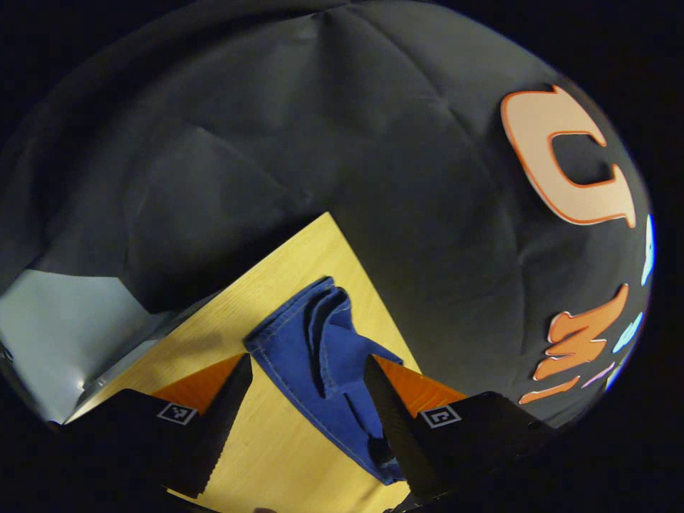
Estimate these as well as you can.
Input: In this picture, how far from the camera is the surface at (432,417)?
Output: 66 mm
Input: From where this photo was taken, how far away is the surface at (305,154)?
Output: 406 mm
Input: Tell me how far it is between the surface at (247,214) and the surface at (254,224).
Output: 34 mm
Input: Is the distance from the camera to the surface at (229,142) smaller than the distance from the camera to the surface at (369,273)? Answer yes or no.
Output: yes
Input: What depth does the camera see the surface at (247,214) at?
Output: 492 mm
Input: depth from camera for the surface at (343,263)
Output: 490 mm
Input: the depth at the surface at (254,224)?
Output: 514 mm
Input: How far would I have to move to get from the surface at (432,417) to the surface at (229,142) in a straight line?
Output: 533 mm
